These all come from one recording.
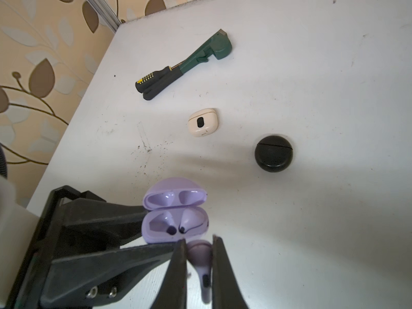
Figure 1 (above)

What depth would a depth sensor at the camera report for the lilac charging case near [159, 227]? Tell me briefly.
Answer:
Somewhere near 12 centimetres.
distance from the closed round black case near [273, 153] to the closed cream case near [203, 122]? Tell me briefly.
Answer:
roughly 12 centimetres
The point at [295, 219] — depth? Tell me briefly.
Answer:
The point at [295, 219] sits about 22 centimetres away.
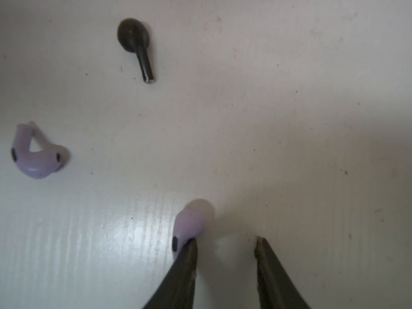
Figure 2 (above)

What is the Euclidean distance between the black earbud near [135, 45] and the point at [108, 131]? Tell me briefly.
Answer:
About 5 centimetres apart.
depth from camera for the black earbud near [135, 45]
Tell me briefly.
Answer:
I'd estimate 10 centimetres.
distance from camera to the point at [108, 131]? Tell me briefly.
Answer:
Somewhere near 11 centimetres.
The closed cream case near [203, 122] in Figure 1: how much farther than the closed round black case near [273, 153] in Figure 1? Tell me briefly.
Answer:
5 centimetres more distance.
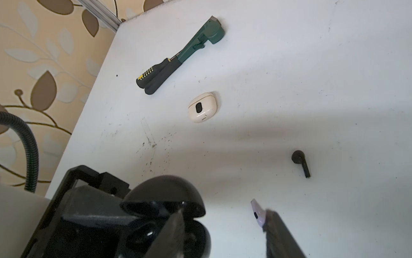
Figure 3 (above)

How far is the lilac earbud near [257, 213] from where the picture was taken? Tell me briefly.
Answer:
Roughly 27 centimetres from the viewpoint.
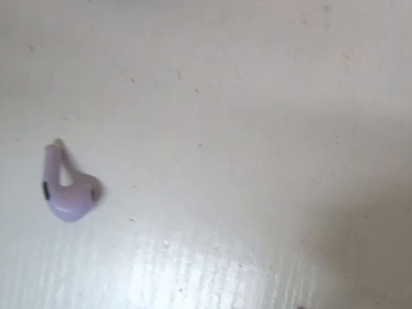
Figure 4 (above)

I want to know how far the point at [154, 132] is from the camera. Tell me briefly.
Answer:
Estimated at 15 centimetres.
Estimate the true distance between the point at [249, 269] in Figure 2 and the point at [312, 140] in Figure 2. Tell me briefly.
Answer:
I'd say 8 centimetres.
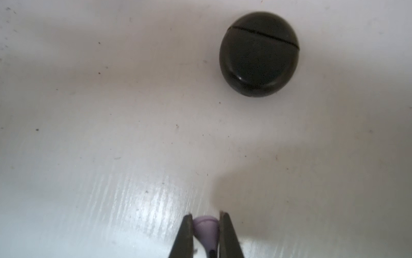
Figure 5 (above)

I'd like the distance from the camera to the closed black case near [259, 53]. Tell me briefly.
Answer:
Its depth is about 10 centimetres.
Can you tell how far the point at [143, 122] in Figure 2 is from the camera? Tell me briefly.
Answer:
11 centimetres.
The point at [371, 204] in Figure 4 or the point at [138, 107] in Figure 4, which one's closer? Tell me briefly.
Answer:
The nearer one is the point at [371, 204] in Figure 4.
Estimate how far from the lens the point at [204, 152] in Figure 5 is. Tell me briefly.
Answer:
Depth: 12 centimetres.
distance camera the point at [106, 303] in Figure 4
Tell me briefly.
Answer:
16 centimetres or so.
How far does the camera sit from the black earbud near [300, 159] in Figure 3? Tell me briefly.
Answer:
I'd say 26 centimetres.
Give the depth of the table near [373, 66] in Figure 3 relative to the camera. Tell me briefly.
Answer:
25 centimetres, roughly.
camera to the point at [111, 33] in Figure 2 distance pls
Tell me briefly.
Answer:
It's 11 centimetres away.
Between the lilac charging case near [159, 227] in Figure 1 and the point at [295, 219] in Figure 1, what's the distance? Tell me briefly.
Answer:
Around 18 centimetres, point to point.
